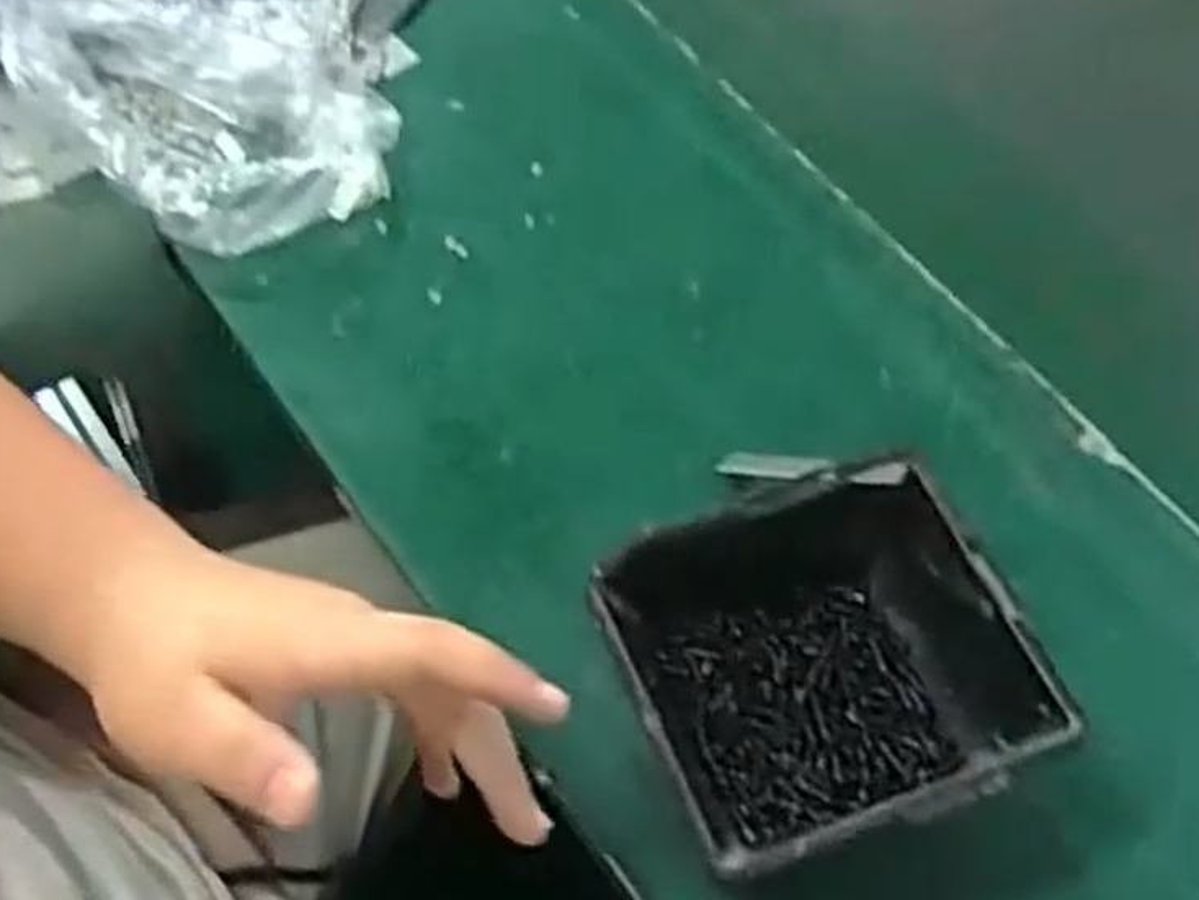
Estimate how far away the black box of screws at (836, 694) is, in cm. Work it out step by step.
Opposite edges: (650, 737), (1001, 582)
Real span ≈ 13.6 cm
Span in the image = √((1001 - 650)² + (737 - 582)²) = 384 px
Focal length ≈ 1250 px
Depth = focal length × real span / span in the image = 1250 × 13.6 / 384 = 44.3 cm
